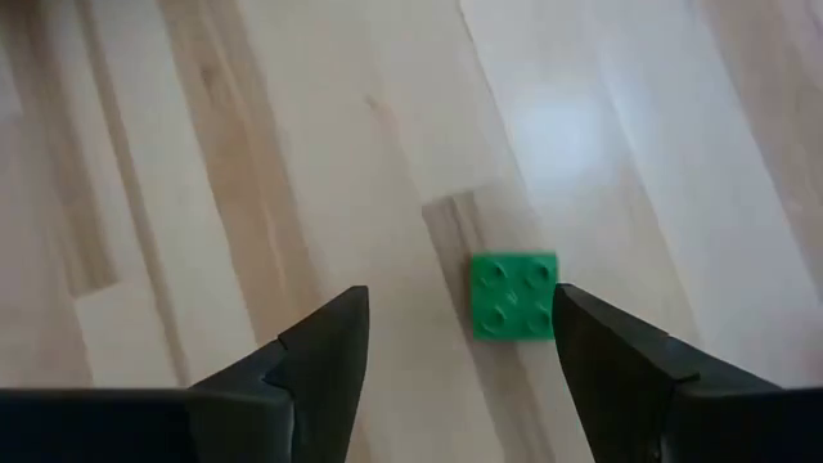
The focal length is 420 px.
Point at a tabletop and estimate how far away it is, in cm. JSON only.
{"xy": [259, 154], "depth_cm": 19.4}
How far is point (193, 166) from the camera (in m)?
0.200
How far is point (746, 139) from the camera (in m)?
0.156
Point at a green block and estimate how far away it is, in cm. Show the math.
Position in the image: (513, 296)
Edge pixels: (513, 252), (513, 340)
Span in the image = 340 - 252 = 88 px
True span ≈ 3.3 cm
Distance = focal length * true span / span in the image = 420 * 3.3 / 88 = 15.8 cm
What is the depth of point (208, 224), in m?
0.198
